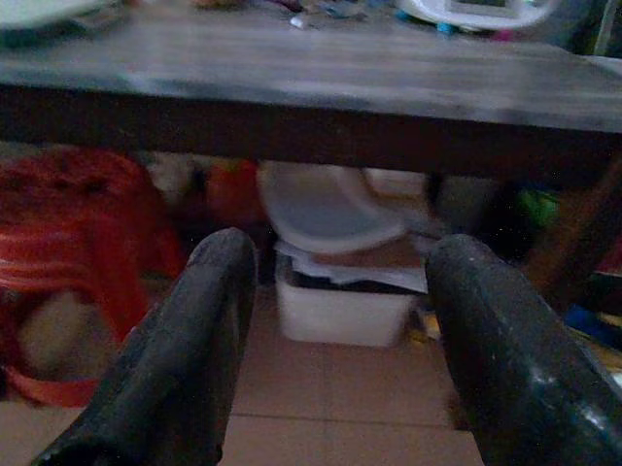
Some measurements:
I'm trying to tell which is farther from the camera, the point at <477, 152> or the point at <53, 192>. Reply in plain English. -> Farther: the point at <53, 192>
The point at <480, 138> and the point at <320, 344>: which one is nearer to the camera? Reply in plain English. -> the point at <480, 138>
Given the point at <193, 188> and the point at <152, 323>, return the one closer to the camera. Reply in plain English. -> Looks like the point at <152, 323>.
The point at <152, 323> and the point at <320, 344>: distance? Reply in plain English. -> It comes to 90.5 cm.
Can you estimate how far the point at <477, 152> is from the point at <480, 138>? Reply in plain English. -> My estimate is 1.8 cm.
